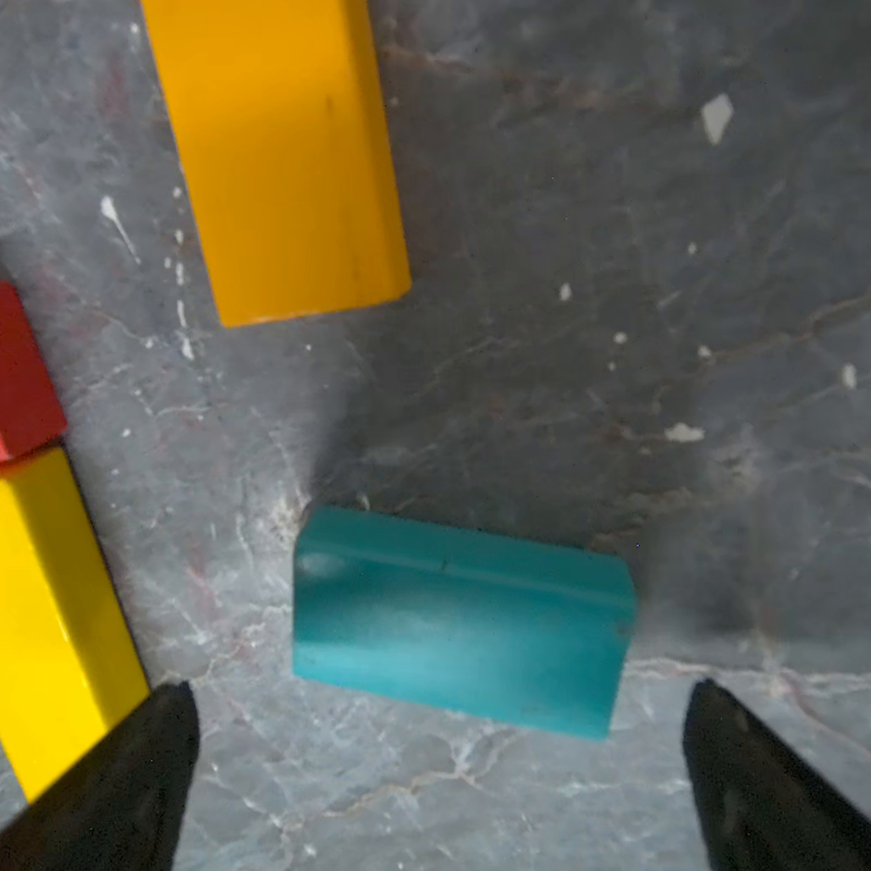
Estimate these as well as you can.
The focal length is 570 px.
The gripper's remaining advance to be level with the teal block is 0.011 meters.
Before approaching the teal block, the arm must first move 0.001 meters left and 0.008 meters up.
